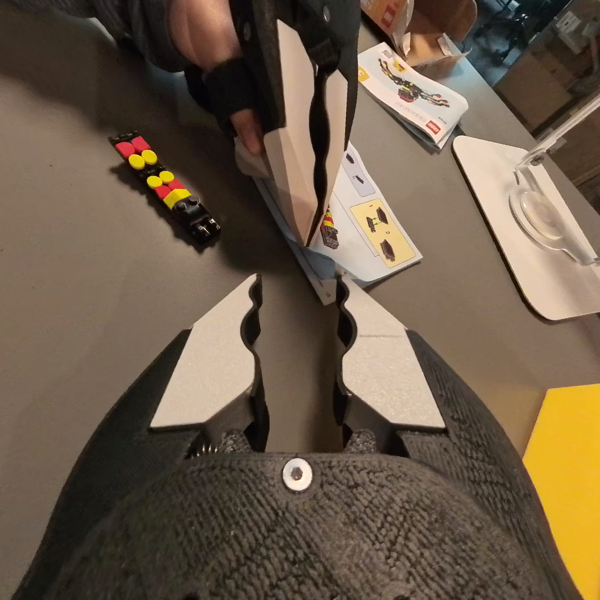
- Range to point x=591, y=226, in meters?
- 0.329 m
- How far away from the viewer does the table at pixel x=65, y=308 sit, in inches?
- 4.8 in
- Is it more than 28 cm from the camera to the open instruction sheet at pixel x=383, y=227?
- nope
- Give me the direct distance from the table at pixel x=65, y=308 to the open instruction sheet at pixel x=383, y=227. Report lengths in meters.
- 0.212 m
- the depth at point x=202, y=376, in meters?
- 0.076 m
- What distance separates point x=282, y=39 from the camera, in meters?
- 0.112 m
